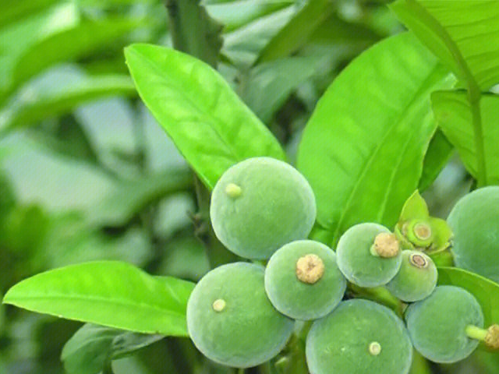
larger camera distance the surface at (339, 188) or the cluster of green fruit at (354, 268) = the surface at (339, 188)
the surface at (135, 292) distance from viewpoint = 19.2 inches
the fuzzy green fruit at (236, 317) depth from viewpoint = 17.3 inches
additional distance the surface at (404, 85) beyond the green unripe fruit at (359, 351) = 3.2 inches
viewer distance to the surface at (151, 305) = 19.2 inches
